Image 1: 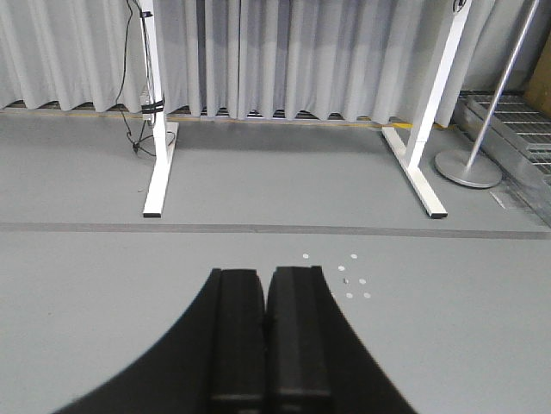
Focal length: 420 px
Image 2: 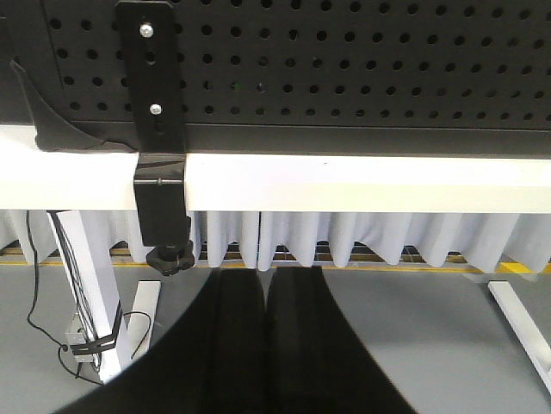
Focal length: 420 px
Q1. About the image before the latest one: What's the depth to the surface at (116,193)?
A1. About 1.59 meters.

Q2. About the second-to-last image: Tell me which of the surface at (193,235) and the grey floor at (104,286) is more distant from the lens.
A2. The surface at (193,235) lies farther out.

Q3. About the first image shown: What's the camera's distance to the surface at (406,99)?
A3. Looks like 2.13 meters.

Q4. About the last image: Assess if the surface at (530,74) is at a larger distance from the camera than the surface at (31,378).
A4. No.

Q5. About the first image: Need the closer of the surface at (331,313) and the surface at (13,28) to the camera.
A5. That would be the surface at (331,313).

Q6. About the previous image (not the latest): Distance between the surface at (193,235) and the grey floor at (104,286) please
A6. approx 0.32 meters

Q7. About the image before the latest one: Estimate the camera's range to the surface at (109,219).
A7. That's 1.47 meters.

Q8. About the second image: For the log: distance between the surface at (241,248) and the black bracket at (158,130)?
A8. Roughly 0.94 meters.

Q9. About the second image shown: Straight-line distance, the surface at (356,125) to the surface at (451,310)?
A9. I'd say 1.17 meters.

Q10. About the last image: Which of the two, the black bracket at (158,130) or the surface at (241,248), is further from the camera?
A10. My answer is the surface at (241,248).

